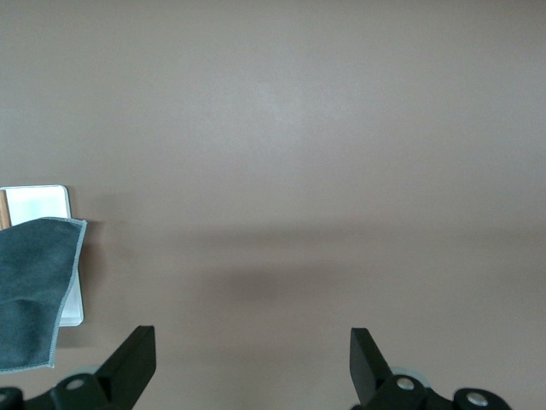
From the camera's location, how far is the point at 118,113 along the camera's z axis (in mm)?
517

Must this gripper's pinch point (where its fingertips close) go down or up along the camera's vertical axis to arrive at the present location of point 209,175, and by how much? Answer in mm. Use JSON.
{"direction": "up", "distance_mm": 115}

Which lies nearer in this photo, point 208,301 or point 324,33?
point 324,33

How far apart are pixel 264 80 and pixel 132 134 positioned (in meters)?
0.23

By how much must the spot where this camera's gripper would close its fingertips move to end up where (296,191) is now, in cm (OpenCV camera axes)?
(4.4, -9.0, 36.9)

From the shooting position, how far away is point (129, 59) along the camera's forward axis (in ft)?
1.66

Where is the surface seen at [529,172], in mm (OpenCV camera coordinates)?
(409, -58, 528)

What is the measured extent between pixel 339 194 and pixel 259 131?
16.1 centimetres

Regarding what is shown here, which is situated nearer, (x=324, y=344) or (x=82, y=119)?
(x=82, y=119)

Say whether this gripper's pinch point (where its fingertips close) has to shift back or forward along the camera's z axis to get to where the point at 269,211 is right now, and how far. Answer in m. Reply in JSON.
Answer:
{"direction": "forward", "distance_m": 0.374}

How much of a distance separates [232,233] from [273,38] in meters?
0.31

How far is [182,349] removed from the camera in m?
0.57

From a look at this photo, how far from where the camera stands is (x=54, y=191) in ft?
1.75

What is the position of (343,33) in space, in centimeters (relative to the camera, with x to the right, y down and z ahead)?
(10.3, -26.5, 49.8)

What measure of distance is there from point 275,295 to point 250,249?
89mm

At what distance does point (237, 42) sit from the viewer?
1.643 feet

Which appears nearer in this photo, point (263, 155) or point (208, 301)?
point (263, 155)

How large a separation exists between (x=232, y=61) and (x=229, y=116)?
0.269 ft

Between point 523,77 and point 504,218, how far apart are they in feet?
0.72

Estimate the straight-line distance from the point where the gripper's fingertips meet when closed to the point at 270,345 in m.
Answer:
0.45

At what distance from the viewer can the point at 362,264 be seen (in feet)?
1.81

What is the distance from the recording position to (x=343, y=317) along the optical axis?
0.56 metres

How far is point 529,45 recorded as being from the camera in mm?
499

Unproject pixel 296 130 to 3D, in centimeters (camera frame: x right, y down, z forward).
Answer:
(3.3, -12.3, 51.9)

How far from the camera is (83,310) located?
566 millimetres
